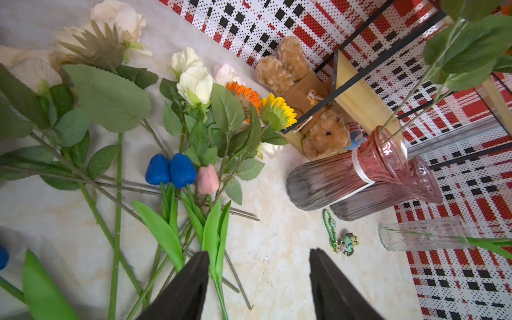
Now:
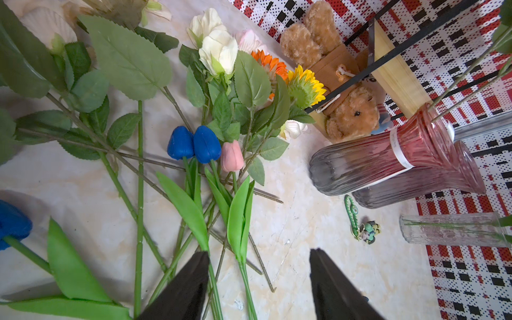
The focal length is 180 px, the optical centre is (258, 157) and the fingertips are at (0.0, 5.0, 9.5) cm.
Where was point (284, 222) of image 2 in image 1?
[262, 239]
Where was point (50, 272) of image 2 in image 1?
[25, 302]
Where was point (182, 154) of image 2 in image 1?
[158, 180]
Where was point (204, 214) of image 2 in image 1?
[180, 236]
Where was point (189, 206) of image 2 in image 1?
[164, 230]
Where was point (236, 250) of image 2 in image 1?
[211, 270]
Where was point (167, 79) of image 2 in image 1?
[146, 113]
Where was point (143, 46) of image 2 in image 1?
[123, 86]
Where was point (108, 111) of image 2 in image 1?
[89, 144]
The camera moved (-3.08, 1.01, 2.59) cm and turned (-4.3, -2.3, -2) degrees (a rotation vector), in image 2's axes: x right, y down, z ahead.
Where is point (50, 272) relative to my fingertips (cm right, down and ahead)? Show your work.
Match in image 1: (25, 302)
Lens distortion: small
Without the rotation = (25, 302) rotated by (4.3, 2.3, 2) degrees = (50, 268)
Parallax in y = 268 − 272 = -4 px, too small to triangulate
Depth by eye ≈ 16.0 cm
Right of the camera ≈ -18.6 cm
Down from the camera ≈ 9.6 cm
Offset = (right, down, depth) − fingertips = (-18.6, 9.6, 16.0) − (0.0, 5.0, 9.5) = (-18.6, 4.6, 6.5) cm
Between the fingers? no
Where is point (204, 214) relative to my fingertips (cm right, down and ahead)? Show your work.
Match in image 1: (180, 236)
Lens distortion: small
Without the rotation = (180, 236) rotated by (4.3, 2.3, 2) degrees = (188, 217)
Parallax in x = 188 − 204 = -16 px
Pixels from centre = 188 − 258 = -70 px
Depth = (focal length × move right − pixels from centre × move ahead) / parallax = (180 × (-3.08) − (-70) × 2.59) / (-16) = (-554.4 − (-181.3)) / (-16) = -373.1 / (-16) = 23.3 cm
Right of the camera ≈ -7.0 cm
Down from the camera ≈ 6.8 cm
Offset = (right, down, depth) − fingertips = (-7.0, 6.8, 23.3) − (0.0, 5.0, 9.5) = (-7.0, 1.8, 13.8) cm
Between the fingers? no
